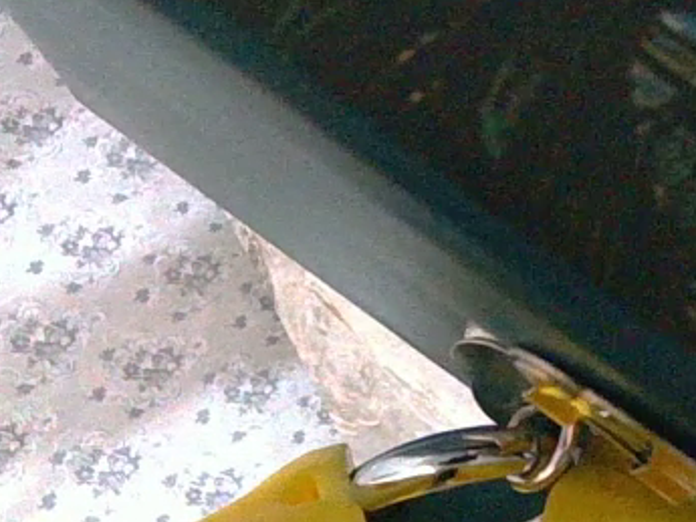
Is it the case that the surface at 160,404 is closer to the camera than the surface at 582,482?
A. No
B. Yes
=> A.
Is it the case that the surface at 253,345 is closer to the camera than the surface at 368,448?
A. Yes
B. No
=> B.
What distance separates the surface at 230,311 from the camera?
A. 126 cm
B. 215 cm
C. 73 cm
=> C.
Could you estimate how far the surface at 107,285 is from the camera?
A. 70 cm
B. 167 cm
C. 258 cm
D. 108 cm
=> A.
